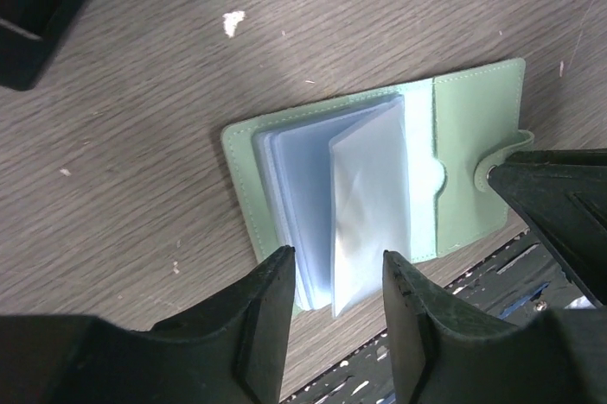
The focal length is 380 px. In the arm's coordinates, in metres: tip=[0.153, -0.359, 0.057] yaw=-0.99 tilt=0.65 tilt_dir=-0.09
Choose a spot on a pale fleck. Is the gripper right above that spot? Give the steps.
Pale fleck: pixel (232, 17)
Spot straight below the gripper: (307, 223)
Offset right in the picture: about -0.026 m
Offset up in the picture: about 0.088 m
Picture right, in the arm's axes = (cos(yaw), sin(yaw)) = (cos(-0.99), sin(-0.99)) = (0.549, -0.836)
Picture up, in the arm's axes = (-sin(yaw), cos(yaw)) = (0.836, 0.549)
Move = offset right * picture right + offset up * picture up = -0.026 * (0.549, -0.836) + 0.088 * (0.836, 0.549) = (0.059, 0.070) m
Goal = tip + move = (0.153, -0.359) + (0.059, 0.070) = (0.212, -0.289) m
Length of the move = sqrt(0.059^2 + 0.070^2) = 0.092 m
Lined up (within 0.02 m)? 0.092 >= 0.02, so no
